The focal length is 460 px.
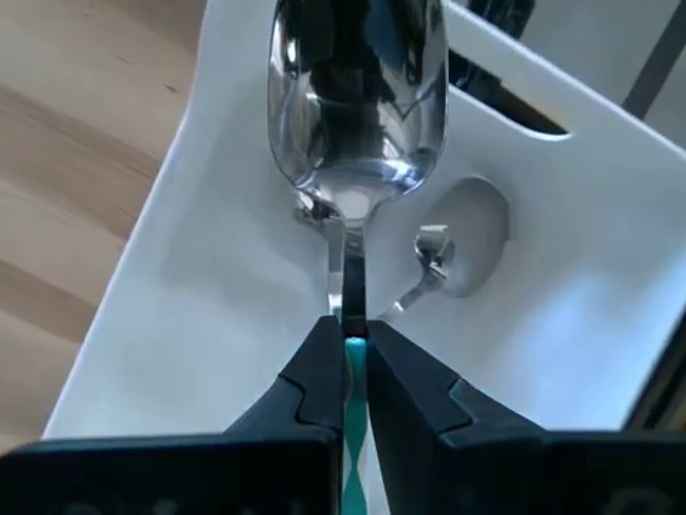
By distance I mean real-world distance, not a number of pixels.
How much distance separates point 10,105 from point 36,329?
82 mm

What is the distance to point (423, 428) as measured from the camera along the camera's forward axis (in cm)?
6.4

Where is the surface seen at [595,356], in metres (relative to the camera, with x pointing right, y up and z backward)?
(0.076, -0.030, -0.143)

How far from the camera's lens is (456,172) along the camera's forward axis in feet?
0.583

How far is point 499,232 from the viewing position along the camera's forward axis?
18.3cm

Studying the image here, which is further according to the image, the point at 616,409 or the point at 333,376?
the point at 616,409

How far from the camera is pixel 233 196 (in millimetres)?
176

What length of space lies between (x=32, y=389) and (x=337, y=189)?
0.498ft

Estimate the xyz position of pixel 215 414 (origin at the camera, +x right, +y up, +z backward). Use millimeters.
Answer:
(-52, -63, -186)

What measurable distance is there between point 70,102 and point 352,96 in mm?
122

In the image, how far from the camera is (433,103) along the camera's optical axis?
0.333 ft

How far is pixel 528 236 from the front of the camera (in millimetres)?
174

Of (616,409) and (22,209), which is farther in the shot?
(22,209)

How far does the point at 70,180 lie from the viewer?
0.540 ft

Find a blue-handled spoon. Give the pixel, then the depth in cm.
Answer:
[353,86], 9.4 cm

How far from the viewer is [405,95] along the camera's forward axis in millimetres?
97

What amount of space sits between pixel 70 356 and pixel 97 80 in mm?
103

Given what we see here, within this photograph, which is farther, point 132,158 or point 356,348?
point 132,158
